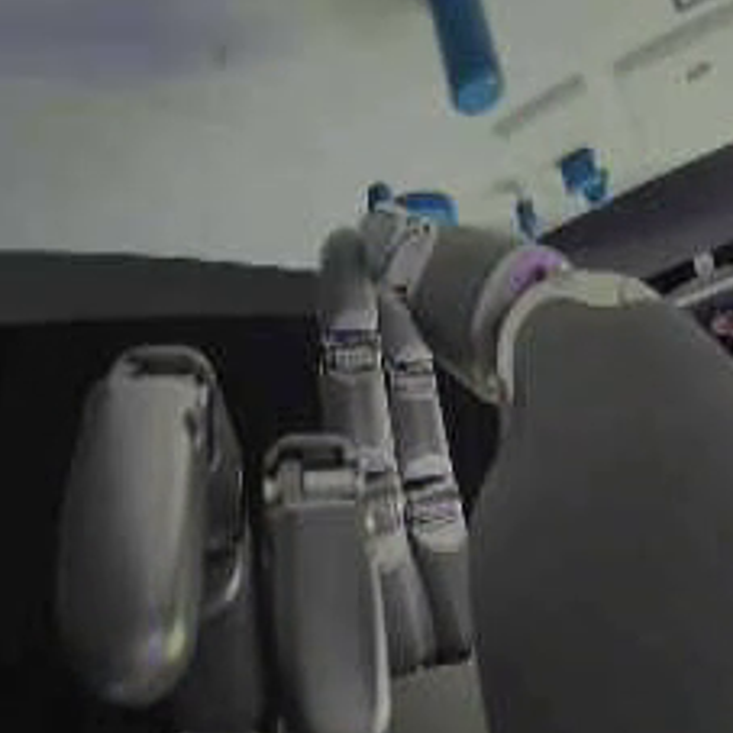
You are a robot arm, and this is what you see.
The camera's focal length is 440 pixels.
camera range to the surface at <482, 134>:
8.3 in
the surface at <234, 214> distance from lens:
9.1 in
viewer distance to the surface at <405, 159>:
8.8 in
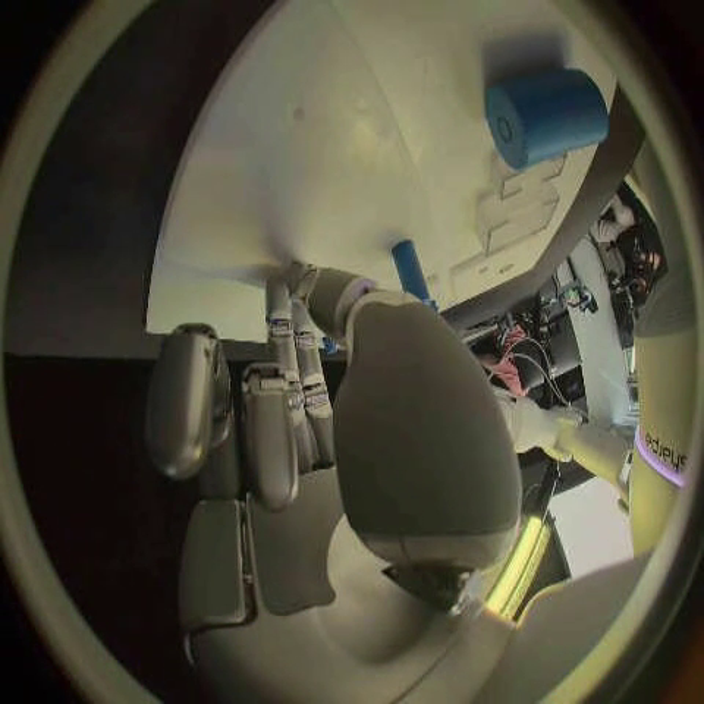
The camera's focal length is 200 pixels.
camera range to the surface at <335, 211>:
4.0 in
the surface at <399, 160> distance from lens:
3.1 in
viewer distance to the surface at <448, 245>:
6.0 in
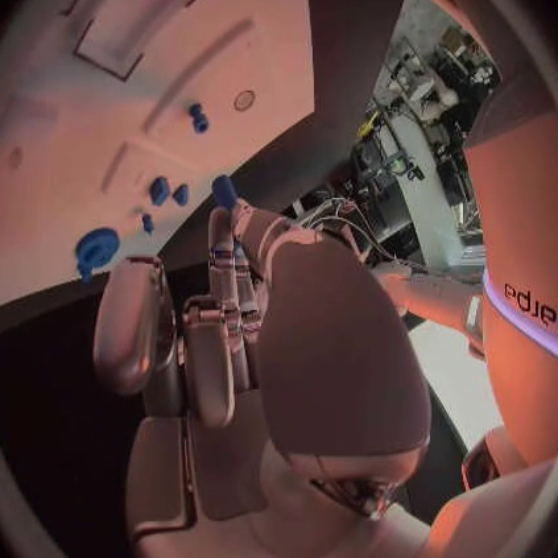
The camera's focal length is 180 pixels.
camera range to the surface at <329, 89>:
7.5 in
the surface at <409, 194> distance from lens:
80.4 in
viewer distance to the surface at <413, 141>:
67.4 in
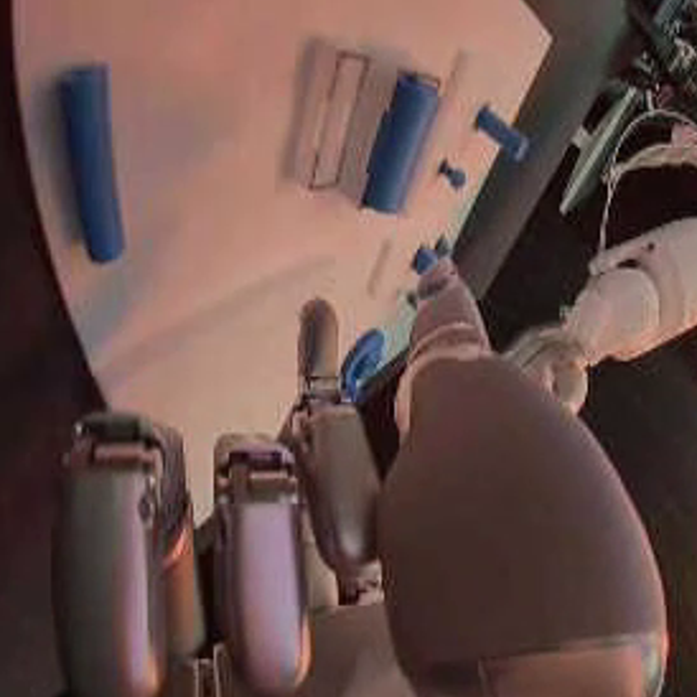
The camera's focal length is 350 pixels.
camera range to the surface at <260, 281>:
7.7 in
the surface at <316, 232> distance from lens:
8.1 in
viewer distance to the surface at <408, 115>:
6.1 in
